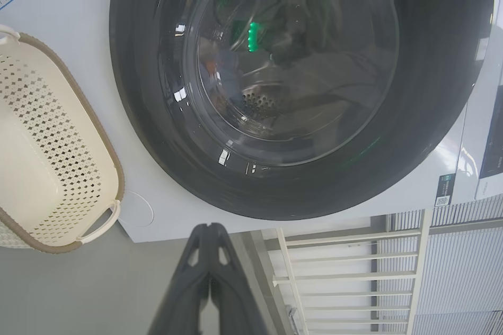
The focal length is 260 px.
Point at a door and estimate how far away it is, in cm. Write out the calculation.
Location: (428, 132)
Endpoints: (125, 110), (461, 110)
Size in the image = 461 − 125 = 336 px
Actual size ≈ 44.2 cm
Distance from the camera = focal length × actual size ÷ size in the image = 260 × 44.2 ÷ 336 = 34.2 cm
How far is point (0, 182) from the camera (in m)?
0.405
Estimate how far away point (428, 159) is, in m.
0.385
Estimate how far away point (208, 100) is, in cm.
43.0
